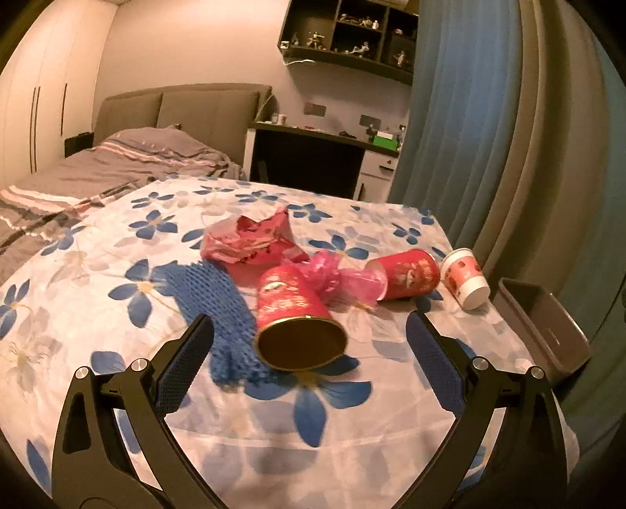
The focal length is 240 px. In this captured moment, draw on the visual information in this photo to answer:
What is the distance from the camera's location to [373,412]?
0.516 feet

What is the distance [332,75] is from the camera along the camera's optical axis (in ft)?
5.01

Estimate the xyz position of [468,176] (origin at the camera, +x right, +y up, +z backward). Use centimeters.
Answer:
(50.5, 23.0, -60.7)

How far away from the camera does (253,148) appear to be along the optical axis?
133.8cm

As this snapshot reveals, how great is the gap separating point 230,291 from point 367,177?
1307mm

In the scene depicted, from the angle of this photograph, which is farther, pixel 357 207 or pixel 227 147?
pixel 227 147

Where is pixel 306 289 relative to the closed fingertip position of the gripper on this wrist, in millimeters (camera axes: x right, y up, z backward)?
(-2, 1, -70)

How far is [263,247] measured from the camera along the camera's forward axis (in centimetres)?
27.1

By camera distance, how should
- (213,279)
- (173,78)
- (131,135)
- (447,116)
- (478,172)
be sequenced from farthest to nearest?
(173,78)
(131,135)
(447,116)
(478,172)
(213,279)

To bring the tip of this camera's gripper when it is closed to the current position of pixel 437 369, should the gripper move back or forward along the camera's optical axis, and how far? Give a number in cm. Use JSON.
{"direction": "back", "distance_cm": 5.6}

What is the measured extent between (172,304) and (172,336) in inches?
1.70

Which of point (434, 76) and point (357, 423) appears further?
point (434, 76)

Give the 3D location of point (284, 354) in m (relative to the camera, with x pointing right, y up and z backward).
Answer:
(-0.021, -0.087, -0.185)

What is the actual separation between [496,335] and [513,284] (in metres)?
0.15

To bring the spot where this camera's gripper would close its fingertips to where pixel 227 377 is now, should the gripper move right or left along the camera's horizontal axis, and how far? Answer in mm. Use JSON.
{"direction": "left", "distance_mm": 62}

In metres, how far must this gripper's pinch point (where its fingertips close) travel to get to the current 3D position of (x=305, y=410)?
0.09

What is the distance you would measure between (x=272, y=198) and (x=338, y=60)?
1.54 m

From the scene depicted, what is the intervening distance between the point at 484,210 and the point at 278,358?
651mm

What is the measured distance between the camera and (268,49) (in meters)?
1.40

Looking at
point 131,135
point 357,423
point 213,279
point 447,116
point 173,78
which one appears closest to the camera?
point 357,423

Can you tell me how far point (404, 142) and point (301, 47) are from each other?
996mm

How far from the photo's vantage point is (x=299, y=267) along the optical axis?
10.08 inches

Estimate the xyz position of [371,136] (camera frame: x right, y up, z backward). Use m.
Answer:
(0.488, 0.892, -1.689)

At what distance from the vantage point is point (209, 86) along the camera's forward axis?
4.830 ft

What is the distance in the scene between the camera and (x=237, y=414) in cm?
13.8

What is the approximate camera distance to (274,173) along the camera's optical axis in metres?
1.69

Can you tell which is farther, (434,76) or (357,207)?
(434,76)
